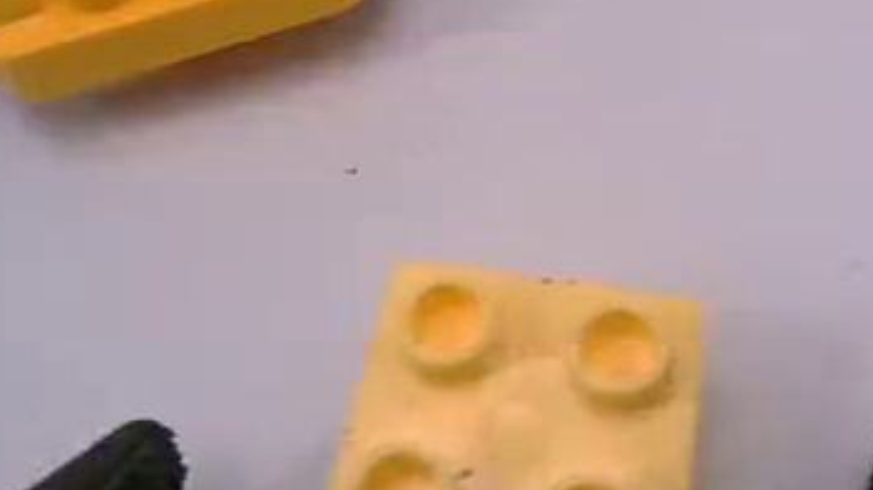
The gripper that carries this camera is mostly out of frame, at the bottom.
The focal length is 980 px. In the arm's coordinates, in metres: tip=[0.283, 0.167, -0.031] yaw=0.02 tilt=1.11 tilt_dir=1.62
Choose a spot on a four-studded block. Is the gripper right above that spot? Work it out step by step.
Four-studded block: at (513, 451)
Where the gripper would land: (532, 471)
Offset right in the image ≈ 0.000 m
Offset up in the image ≈ -0.002 m
Image right, in the arm's axes = (cos(yaw), sin(yaw)) = (cos(0.02), sin(0.02)) = (1.000, 0.020)
Image up, in the arm's axes = (-sin(yaw), cos(yaw)) = (-0.020, 1.000)
Move = offset right * image right + offset up * image up = 0.000 * (1.000, 0.020) + (-0.002) * (-0.020, 1.000) = (0.000, -0.002) m
New position = tip + move = (0.283, 0.167) + (0.000, -0.002) = (0.283, 0.165) m
Distance to move = sqrt(0.000^2 + (-0.002)^2) = 0.002 m
Lined up (within 0.02 m)? 0.002 < 0.02, so yes
